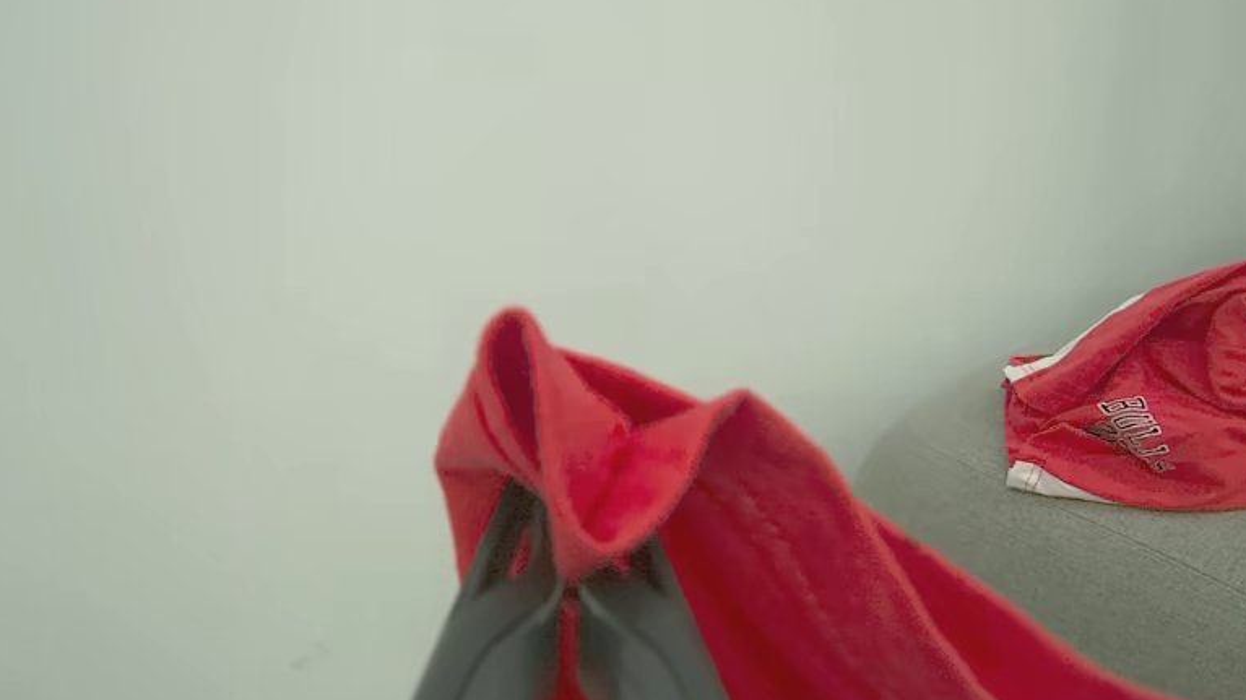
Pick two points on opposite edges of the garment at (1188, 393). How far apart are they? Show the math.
Real size ≈ 13.0 cm
Endpoints: (1154, 290), (1227, 509)
Size in pixels = √((1227 - 1154)² + (509 - 290)²) = 231 px
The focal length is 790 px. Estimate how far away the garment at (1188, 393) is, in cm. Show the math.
Depth = focal length · real size / size in pixels = 790 · 13.0 / 231 = 44.5 cm
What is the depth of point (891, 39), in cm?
63.8
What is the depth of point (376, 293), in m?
0.546
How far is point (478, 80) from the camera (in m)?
0.521
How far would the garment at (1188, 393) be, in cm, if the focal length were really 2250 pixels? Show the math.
Depth = focal length · real size / size in pixels = 2250 · 13.0 / 231 = 126.6 cm
